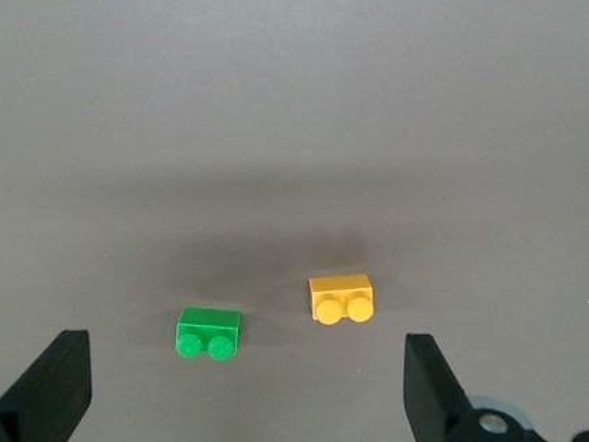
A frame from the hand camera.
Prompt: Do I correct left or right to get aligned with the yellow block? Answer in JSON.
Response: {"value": "right"}

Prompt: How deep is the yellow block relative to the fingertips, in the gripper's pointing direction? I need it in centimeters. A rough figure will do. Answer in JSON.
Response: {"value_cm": 37}

